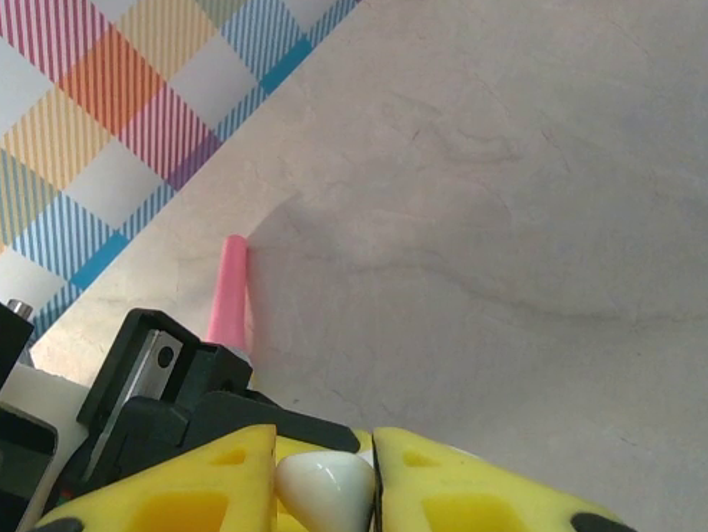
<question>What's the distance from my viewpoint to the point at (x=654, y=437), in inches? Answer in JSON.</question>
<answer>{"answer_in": 13.0}</answer>
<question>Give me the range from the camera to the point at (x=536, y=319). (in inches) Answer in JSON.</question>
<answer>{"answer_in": 15.4}</answer>
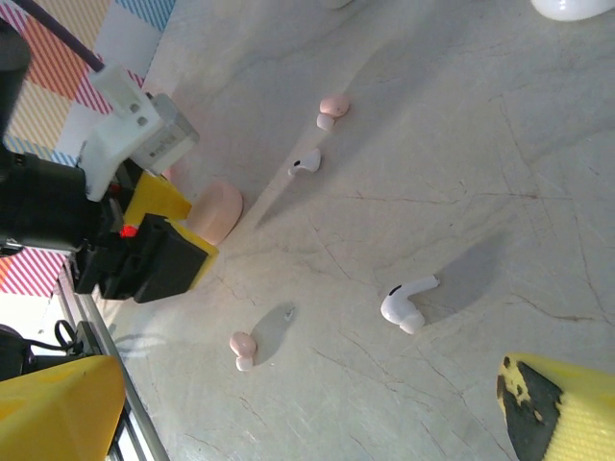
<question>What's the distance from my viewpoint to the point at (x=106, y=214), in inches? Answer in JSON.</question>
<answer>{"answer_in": 9.1}</answer>
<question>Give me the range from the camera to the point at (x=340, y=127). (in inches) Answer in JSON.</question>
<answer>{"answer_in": 10.5}</answer>
